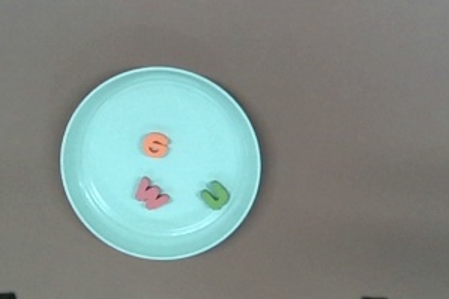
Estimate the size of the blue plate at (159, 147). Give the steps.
Actual size ≈ 19.9 cm
Opposite edges: (60, 163), (260, 163)
Size in the image = 260 - 60 = 200 px
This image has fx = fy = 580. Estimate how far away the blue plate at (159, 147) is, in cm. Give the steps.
Depth = focal length × actual size / size in the image = 580 × 19.9 / 200 = 57.7 cm
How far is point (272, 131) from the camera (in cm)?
59.3
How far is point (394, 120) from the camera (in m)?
0.589
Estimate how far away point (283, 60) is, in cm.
58.1
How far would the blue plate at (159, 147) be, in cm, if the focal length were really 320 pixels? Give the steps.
Depth = focal length × actual size / size in the image = 320 × 19.9 / 200 = 31.8 cm
